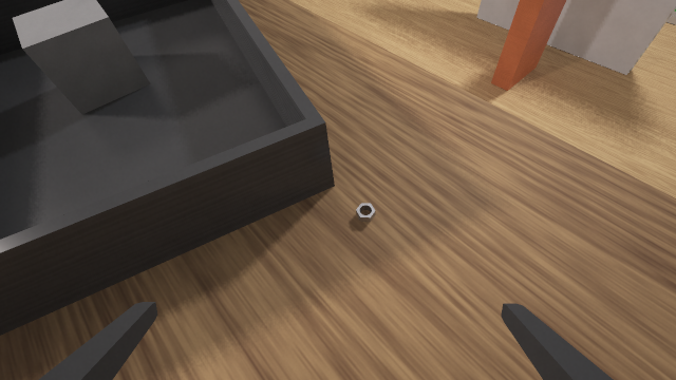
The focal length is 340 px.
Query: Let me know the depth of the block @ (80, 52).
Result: Approx. 24.1 cm
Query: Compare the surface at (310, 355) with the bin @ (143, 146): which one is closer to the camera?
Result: The surface at (310, 355)
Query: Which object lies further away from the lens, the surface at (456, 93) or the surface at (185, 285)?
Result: The surface at (456, 93)
